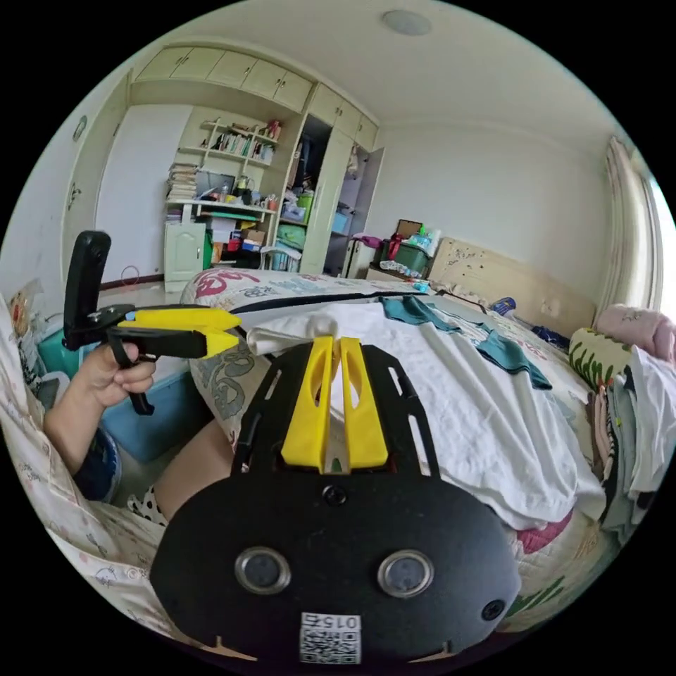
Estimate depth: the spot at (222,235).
about 2.42 meters
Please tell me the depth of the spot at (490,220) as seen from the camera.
about 2.08 meters
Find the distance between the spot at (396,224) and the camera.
about 3.03 meters
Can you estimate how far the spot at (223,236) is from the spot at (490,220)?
about 3.99 meters
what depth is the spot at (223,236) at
about 2.44 meters
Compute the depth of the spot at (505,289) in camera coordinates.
about 2.11 meters
